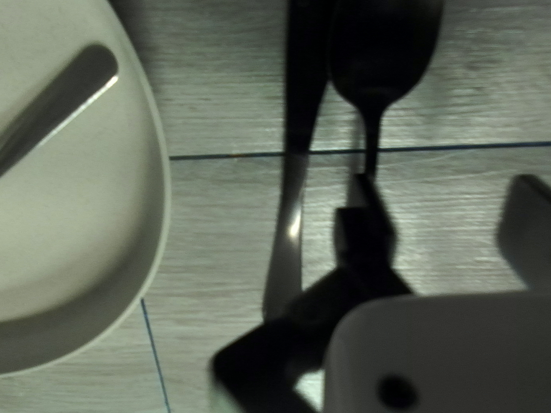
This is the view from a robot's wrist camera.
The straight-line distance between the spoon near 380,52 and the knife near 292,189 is 7 centimetres.
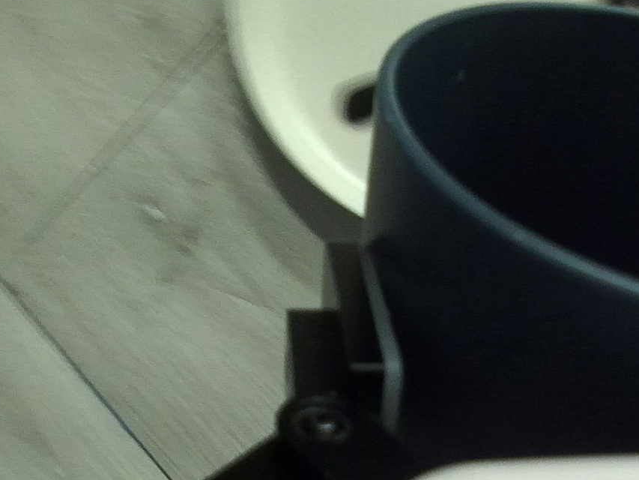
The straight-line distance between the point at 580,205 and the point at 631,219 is 1 centimetre.
